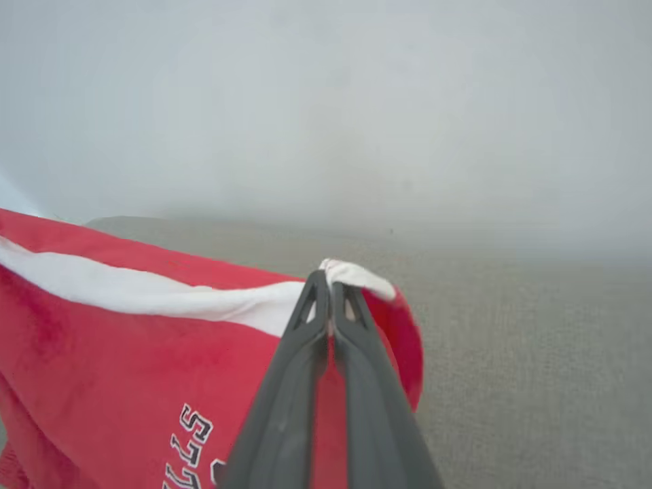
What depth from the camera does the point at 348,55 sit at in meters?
0.391

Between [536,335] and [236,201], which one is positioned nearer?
[536,335]

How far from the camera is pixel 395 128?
424mm

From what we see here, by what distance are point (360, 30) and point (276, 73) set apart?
0.399 feet

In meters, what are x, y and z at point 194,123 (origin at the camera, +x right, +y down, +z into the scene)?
(-0.207, -0.190, 0.545)

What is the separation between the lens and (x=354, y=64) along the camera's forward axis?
39.4cm

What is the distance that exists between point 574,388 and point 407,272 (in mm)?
166

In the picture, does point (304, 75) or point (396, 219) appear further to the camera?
point (396, 219)

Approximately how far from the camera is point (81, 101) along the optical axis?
61.0 cm

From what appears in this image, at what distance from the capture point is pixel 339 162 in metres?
0.488

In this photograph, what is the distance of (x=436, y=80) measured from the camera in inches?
14.61

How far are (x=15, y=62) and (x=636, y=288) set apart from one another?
3.138 feet

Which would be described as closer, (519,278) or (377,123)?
(519,278)

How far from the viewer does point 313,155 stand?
498 millimetres

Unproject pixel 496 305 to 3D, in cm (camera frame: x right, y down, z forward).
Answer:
(14.6, 5.2, 27.5)

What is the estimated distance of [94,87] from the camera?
0.577 metres

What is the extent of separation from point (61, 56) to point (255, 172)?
0.362 m

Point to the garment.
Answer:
(112, 353)
